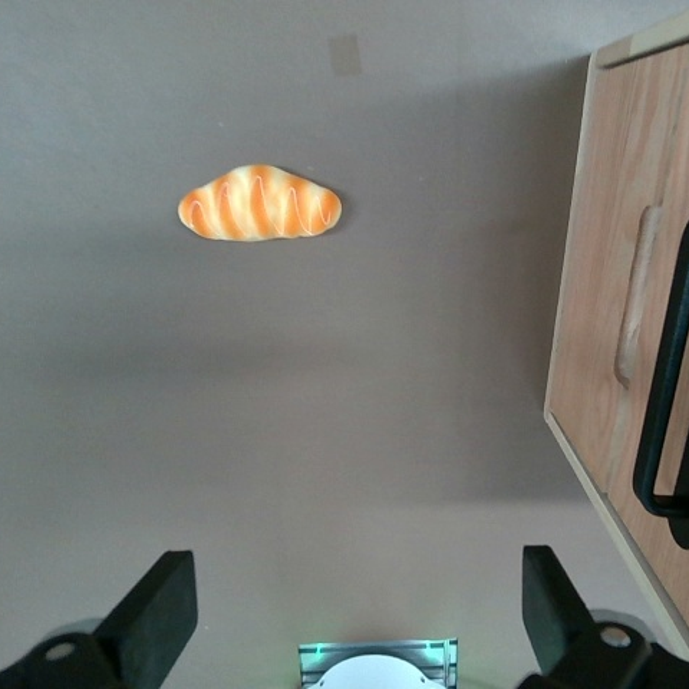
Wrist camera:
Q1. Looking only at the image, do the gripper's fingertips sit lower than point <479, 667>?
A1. No.

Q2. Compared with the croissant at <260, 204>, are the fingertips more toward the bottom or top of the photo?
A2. Bottom.

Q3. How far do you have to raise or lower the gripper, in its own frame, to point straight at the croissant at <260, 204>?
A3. 0.124 meters up.

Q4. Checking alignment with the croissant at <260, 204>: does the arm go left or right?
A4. Left.

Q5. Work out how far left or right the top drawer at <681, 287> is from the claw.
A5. 0.145 meters right.

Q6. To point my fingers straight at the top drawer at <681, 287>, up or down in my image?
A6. Up.

